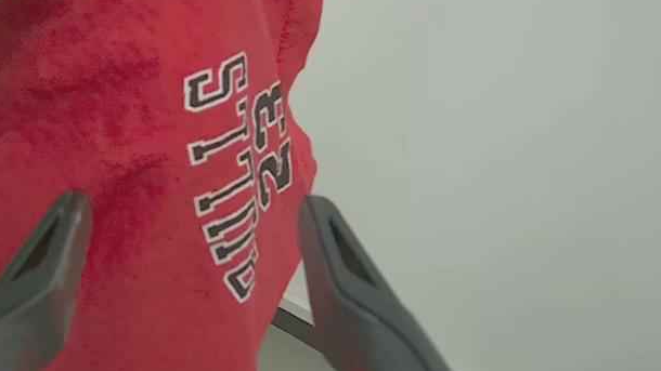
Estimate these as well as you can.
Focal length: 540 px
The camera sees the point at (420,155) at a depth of 71.4 cm.
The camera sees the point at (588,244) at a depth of 65.9 cm.
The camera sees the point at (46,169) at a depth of 10.9 cm.
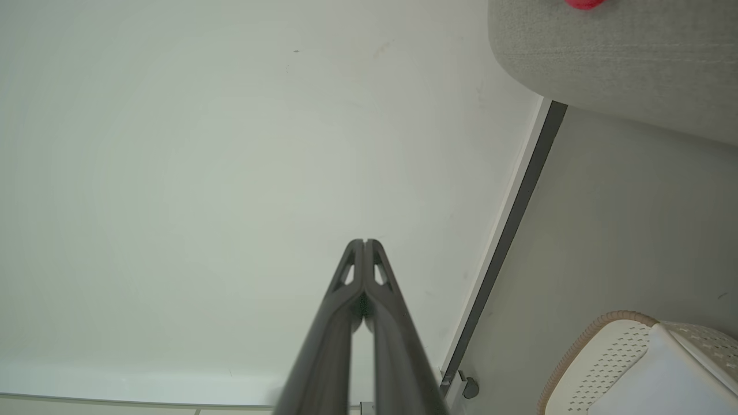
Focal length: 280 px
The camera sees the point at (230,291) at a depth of 82.5 cm.
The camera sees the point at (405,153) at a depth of 64.5 cm.
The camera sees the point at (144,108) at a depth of 56.0 cm.
